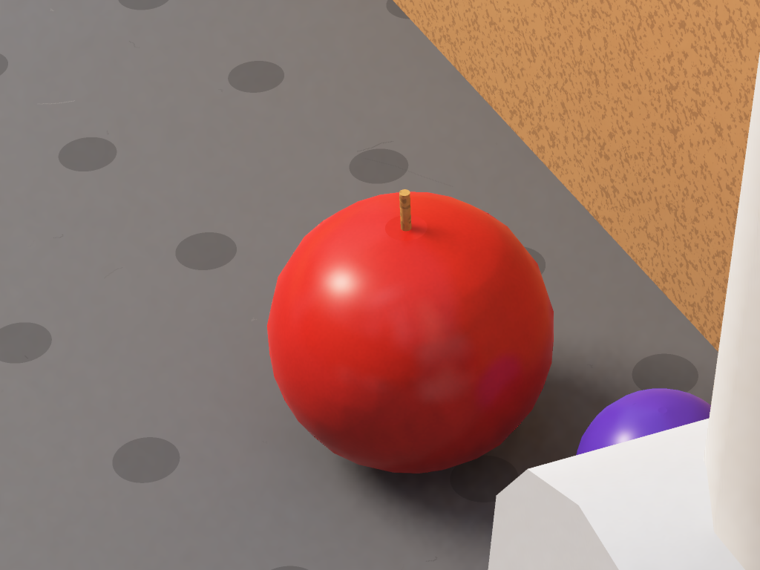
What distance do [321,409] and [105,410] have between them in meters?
0.075

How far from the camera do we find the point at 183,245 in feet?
2.348

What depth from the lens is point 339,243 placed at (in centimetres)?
61.5

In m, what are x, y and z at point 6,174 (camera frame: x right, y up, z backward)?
(-0.105, 0.031, -0.744)

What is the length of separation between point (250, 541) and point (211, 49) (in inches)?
8.29

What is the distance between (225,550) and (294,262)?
0.070 metres

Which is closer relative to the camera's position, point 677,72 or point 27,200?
point 677,72

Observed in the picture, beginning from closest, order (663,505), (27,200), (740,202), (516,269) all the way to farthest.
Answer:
(740,202)
(663,505)
(516,269)
(27,200)

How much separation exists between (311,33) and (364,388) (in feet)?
0.705

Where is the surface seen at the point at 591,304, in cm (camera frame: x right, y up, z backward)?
(5.5, -0.5, -68.9)

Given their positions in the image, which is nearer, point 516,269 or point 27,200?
point 516,269

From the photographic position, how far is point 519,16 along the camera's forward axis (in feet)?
2.368

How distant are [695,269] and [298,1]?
0.631 ft

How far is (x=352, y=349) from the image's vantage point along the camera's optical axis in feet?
1.978

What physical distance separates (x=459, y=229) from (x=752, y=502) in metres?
0.237

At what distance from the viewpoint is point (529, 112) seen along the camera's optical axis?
736 millimetres

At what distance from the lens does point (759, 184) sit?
1.167ft

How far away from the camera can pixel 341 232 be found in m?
0.618

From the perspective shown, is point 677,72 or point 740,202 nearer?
point 740,202

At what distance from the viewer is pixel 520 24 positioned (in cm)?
72.3

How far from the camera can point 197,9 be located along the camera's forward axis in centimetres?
80.7

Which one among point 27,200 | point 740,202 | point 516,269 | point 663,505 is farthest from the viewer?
point 27,200

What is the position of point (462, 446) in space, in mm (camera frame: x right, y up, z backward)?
(19, -37, -615)
